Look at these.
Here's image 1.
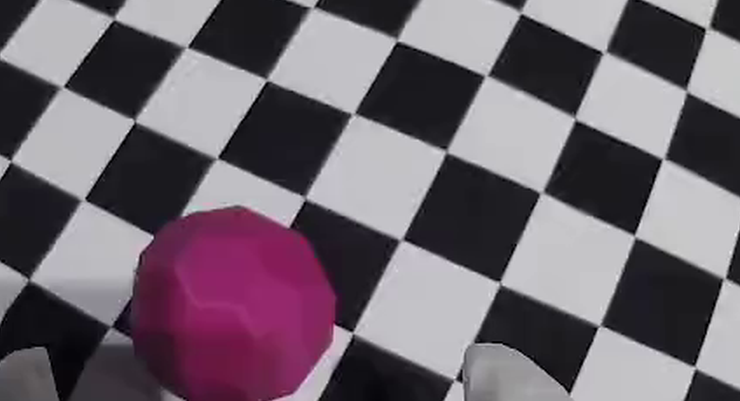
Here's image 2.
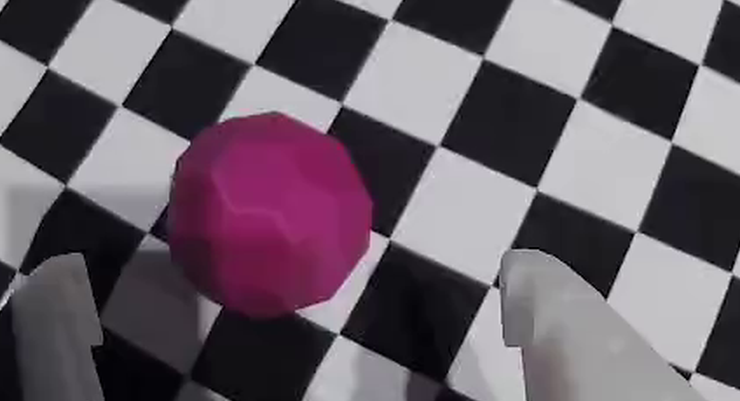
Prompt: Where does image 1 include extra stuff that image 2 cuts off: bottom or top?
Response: top

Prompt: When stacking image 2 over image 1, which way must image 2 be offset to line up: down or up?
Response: down

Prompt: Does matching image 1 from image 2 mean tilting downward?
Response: no

